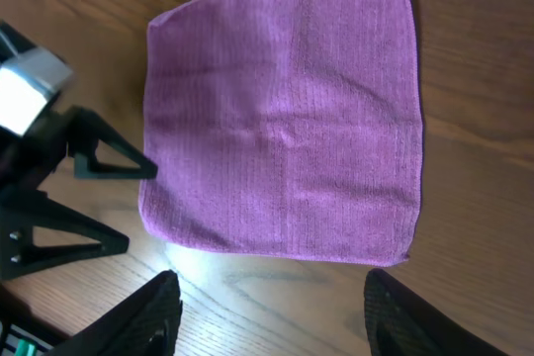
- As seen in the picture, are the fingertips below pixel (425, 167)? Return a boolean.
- true
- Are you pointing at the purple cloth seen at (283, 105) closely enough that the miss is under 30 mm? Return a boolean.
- true
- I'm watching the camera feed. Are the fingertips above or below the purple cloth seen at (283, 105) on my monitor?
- below
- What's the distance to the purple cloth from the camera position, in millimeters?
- 350 mm
